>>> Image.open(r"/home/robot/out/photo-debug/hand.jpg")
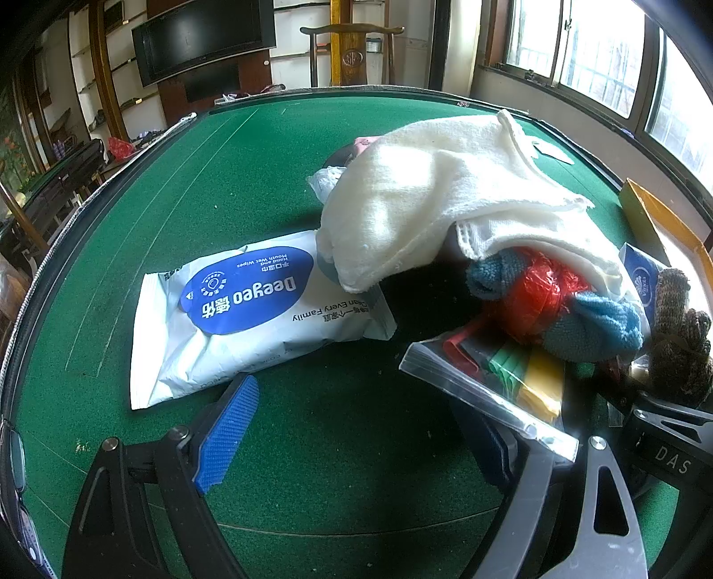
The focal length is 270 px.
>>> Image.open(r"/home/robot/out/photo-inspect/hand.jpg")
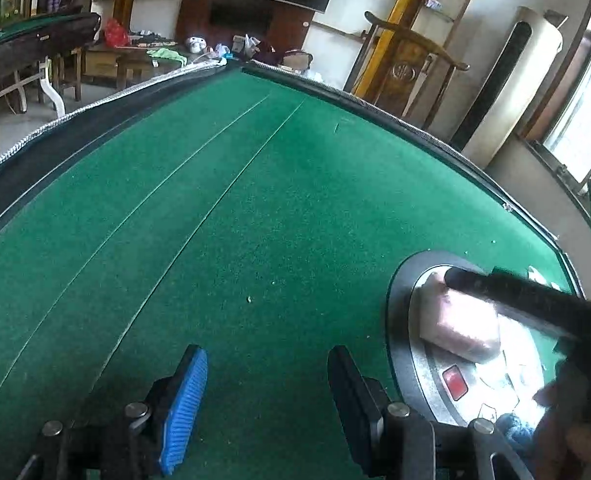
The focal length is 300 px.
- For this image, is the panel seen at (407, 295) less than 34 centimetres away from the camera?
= yes
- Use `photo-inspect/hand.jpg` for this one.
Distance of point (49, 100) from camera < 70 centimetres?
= no
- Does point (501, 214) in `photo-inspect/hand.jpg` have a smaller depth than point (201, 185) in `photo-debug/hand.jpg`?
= no
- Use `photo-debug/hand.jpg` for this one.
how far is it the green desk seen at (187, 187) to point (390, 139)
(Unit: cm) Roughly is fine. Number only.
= 25
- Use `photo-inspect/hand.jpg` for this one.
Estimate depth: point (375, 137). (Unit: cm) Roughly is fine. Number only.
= 43
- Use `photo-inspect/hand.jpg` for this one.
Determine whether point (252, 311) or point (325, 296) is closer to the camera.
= point (252, 311)
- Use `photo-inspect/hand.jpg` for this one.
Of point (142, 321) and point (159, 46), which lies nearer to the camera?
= point (142, 321)
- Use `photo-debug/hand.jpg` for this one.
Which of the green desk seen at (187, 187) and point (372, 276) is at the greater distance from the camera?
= green desk seen at (187, 187)
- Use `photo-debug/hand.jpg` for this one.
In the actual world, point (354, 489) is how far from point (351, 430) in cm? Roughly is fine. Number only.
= 3
